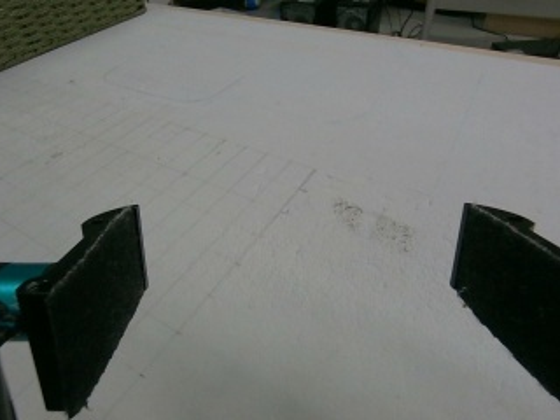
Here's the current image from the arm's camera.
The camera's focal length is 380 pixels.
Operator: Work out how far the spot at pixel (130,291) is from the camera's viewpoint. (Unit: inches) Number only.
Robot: 3.6
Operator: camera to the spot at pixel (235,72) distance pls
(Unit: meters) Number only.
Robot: 0.386
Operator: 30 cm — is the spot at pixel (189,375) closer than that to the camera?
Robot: Yes.
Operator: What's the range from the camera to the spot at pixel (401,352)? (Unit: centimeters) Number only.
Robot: 16.7
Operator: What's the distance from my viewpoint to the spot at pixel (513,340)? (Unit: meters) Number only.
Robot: 0.082
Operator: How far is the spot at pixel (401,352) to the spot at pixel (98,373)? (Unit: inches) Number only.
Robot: 5.2
